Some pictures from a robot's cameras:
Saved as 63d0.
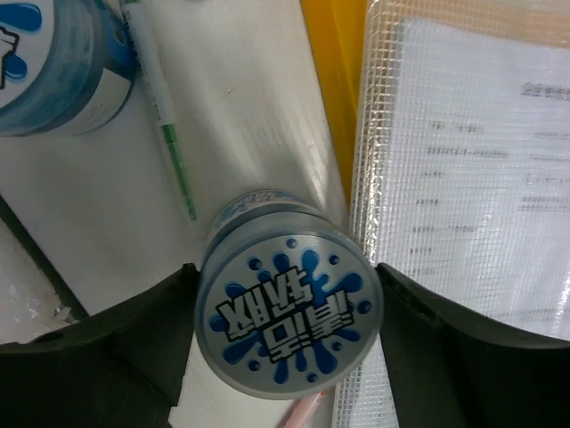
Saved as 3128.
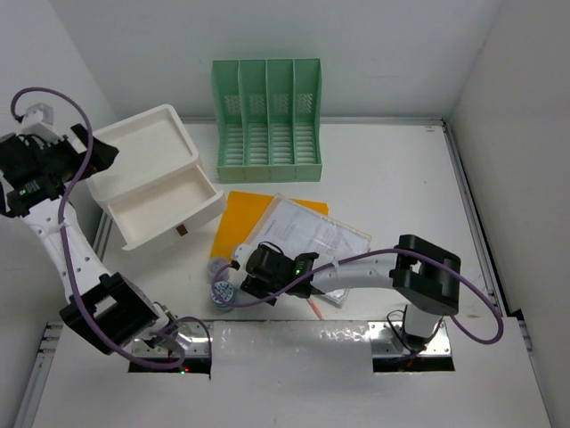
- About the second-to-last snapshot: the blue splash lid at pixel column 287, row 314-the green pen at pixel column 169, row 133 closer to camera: The blue splash lid
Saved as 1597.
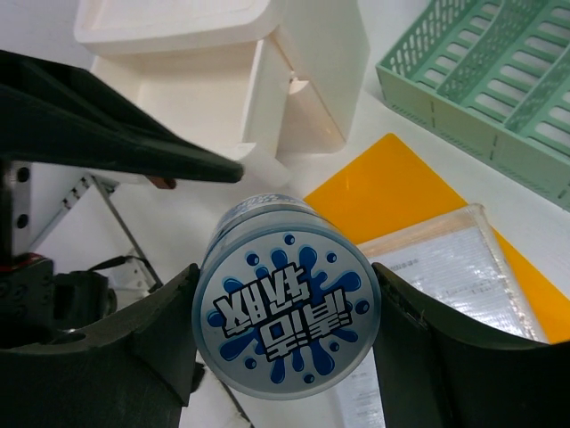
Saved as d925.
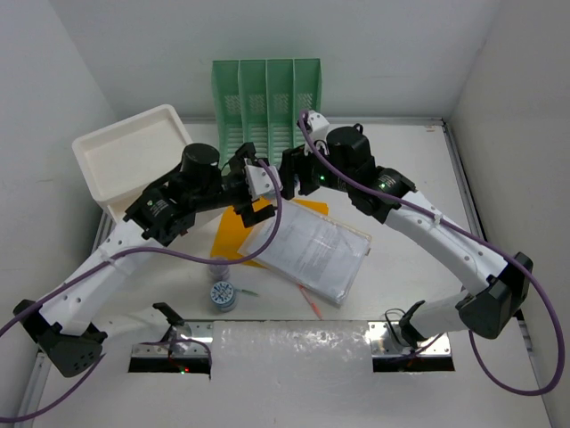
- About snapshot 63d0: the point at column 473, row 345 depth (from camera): 67 millimetres
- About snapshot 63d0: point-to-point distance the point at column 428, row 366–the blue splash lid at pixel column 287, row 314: 44 millimetres
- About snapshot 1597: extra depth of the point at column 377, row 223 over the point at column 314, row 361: 329 millimetres
